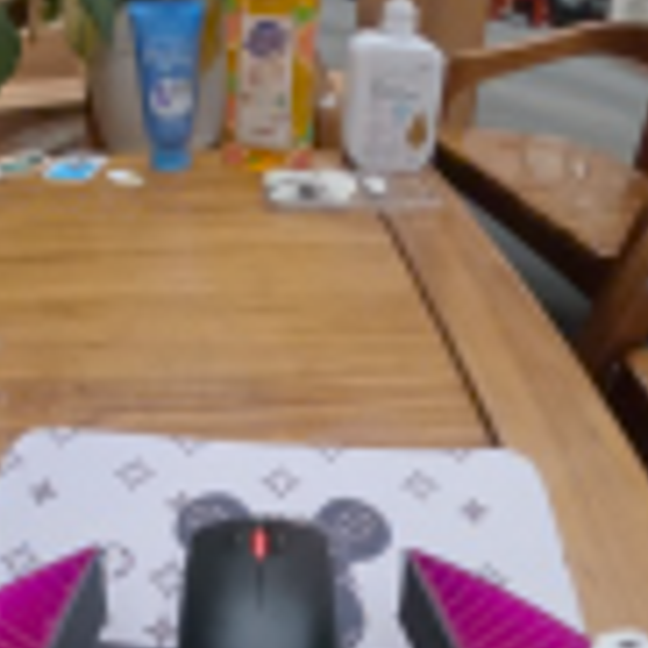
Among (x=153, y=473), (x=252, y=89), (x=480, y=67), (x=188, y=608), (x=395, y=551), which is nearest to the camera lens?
(x=188, y=608)

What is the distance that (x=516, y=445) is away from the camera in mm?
307

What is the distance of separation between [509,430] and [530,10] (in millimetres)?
7334

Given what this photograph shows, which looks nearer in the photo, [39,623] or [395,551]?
[39,623]

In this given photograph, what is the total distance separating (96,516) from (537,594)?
0.191 m

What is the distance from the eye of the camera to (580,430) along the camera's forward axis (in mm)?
319

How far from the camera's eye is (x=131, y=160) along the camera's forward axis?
22.60 inches

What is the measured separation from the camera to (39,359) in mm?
327

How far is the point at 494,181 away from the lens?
1.042 meters

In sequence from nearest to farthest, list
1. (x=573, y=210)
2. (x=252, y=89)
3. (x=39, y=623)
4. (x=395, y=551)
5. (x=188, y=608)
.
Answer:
(x=39, y=623) < (x=188, y=608) < (x=395, y=551) < (x=252, y=89) < (x=573, y=210)

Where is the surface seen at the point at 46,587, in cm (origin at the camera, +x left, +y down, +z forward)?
(6.5, 6.3, 12.8)

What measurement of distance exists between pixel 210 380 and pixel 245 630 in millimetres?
166

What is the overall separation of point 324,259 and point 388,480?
0.666 feet

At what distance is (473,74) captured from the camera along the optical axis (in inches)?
46.47

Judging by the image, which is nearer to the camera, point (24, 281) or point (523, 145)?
point (24, 281)

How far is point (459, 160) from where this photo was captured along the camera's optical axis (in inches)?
44.35

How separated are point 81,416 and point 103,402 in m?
0.015

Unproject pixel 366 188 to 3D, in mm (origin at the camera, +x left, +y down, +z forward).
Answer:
(-38, -116, 528)

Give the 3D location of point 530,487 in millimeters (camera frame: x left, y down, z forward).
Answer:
(-101, 77, 282)

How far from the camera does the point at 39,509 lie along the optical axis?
0.244 meters

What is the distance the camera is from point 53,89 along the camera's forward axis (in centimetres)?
147.4

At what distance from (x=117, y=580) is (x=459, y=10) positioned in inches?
65.08

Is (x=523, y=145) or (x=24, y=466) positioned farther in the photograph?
(x=523, y=145)
